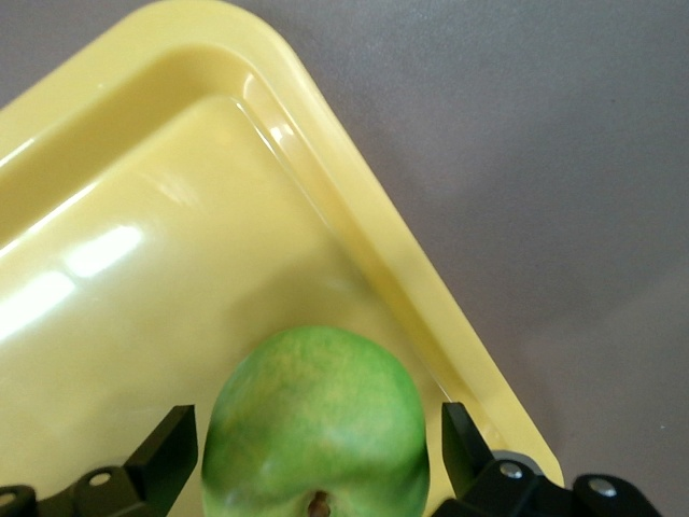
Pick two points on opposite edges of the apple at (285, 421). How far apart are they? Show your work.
Physical span ≈ 7.0 cm
Endpoints: (210, 421), (424, 421)
Span in the image = 424 - 210 = 214 px
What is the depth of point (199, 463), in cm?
18.2
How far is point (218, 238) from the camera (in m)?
0.165
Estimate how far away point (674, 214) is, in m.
0.188
